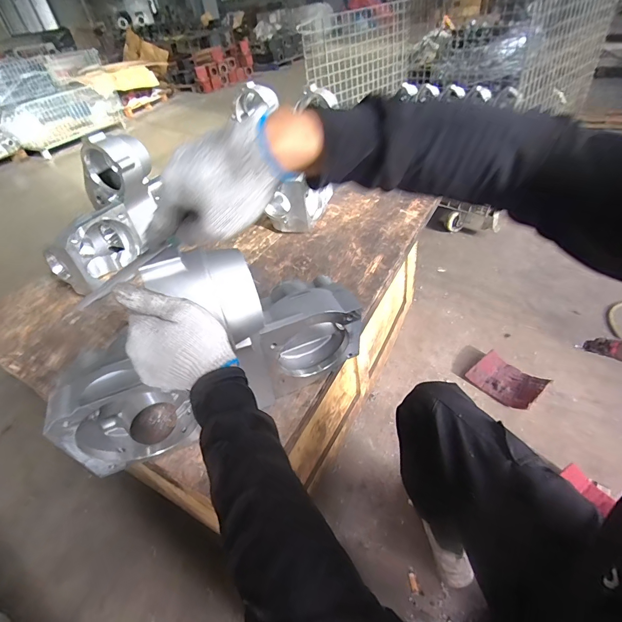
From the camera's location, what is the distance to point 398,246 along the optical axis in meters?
0.911

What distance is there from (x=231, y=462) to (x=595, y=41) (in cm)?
210.0

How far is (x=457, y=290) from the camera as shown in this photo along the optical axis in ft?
4.847

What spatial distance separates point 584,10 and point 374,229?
4.137ft

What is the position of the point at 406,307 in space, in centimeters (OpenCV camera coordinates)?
(39.1, -1.6, 146.3)

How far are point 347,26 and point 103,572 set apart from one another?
2.884 m

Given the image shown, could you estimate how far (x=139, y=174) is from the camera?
35.25 inches

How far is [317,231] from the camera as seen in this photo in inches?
40.69

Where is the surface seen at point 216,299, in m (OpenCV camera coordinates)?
(-0.103, -0.013, 0.390)

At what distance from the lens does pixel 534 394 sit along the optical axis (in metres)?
1.075

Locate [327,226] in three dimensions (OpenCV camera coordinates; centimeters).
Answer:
(4.6, -24.2, 102.7)

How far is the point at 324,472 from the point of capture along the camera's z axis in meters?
1.002

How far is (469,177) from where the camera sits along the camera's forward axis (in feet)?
0.957

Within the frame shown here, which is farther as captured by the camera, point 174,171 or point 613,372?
point 613,372

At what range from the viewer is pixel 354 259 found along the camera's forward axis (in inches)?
35.94

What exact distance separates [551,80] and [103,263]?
5.789ft

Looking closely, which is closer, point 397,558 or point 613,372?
point 397,558

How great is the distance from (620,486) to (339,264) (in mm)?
880

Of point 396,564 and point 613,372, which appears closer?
point 396,564

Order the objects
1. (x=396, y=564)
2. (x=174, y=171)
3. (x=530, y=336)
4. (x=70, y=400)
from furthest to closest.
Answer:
(x=530, y=336)
(x=396, y=564)
(x=70, y=400)
(x=174, y=171)

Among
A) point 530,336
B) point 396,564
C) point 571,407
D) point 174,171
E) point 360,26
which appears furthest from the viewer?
point 360,26

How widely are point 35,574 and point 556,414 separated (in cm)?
145.4

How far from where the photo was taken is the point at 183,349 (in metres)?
0.331
